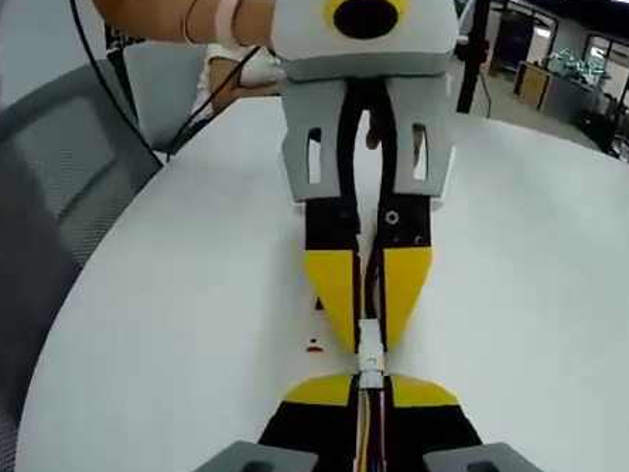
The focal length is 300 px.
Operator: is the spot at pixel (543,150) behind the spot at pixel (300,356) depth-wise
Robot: Yes
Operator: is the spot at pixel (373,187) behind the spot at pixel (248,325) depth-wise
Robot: Yes
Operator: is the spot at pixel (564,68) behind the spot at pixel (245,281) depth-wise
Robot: Yes
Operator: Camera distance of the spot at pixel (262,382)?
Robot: About 150 millimeters
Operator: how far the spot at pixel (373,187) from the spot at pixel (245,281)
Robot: About 157 millimeters
